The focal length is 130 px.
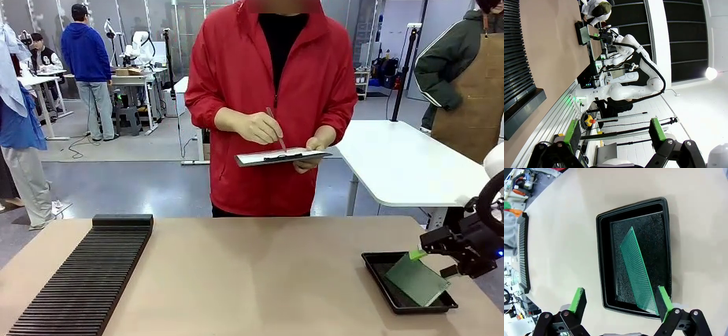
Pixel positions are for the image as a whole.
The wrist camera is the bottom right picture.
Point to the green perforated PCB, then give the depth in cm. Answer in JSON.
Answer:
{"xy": [638, 276], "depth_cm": 19.0}

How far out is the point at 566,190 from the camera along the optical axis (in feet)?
1.165

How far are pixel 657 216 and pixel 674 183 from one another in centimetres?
7.0

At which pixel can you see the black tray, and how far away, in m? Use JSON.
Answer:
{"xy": [605, 272], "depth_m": 0.237}

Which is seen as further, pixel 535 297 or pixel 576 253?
pixel 535 297

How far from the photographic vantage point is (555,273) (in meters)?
0.403

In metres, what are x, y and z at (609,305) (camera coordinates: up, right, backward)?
(-0.101, -0.014, -0.237)

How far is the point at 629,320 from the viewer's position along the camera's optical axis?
0.240 metres

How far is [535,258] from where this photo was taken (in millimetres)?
527

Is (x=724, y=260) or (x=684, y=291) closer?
(x=724, y=260)

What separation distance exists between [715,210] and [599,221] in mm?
208

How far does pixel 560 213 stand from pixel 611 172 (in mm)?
222

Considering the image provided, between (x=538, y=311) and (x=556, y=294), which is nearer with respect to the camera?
(x=556, y=294)

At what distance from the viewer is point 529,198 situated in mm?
3154

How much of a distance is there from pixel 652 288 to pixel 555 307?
40.8 cm

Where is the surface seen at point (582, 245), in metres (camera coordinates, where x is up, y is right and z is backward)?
(0.023, -0.086, -0.310)

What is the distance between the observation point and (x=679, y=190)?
0.566 feet

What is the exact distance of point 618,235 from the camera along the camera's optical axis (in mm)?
238

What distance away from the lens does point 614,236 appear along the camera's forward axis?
243 mm
